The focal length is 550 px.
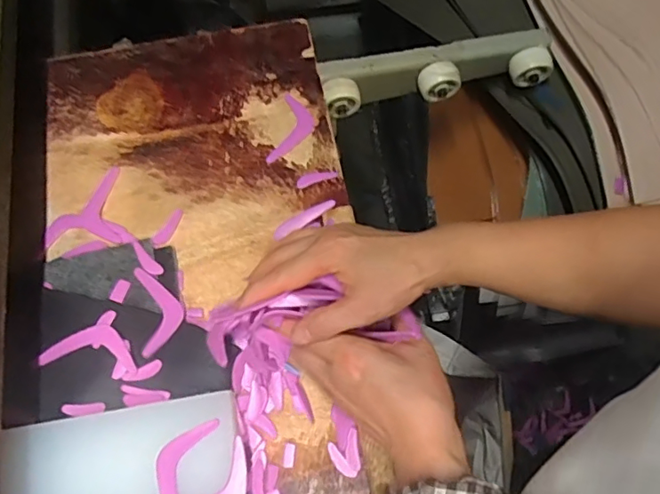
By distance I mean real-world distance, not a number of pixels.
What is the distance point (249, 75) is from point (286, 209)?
15.2 centimetres

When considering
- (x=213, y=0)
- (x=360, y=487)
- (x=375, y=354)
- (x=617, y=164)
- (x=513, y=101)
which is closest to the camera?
(x=375, y=354)

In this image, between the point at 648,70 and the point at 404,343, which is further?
the point at 648,70

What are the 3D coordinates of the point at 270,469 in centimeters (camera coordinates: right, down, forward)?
(-4.3, 16.4, 40.4)

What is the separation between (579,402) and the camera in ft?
4.06

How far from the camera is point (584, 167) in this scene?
1.922 ft

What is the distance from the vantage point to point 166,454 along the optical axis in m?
0.38

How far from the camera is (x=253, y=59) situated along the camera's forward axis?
1.794 ft

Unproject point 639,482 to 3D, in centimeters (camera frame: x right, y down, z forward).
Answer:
(14.0, 10.6, 24.8)

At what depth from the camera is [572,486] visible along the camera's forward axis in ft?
0.94

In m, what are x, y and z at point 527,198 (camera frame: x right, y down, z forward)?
(0.249, -0.061, 0.696)

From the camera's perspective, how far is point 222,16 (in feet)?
5.34

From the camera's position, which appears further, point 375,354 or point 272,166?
point 272,166

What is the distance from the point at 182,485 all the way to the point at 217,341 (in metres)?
0.10

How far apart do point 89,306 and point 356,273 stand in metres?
0.23

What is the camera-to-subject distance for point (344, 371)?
360 millimetres

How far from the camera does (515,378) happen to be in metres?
1.27

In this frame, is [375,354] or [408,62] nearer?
[375,354]

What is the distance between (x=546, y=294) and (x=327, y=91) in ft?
1.04

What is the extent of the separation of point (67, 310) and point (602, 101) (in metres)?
0.54

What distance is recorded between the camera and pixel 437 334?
74.9cm

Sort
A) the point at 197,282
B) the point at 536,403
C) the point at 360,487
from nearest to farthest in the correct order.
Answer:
the point at 360,487 < the point at 197,282 < the point at 536,403

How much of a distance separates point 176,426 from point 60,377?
0.350 ft
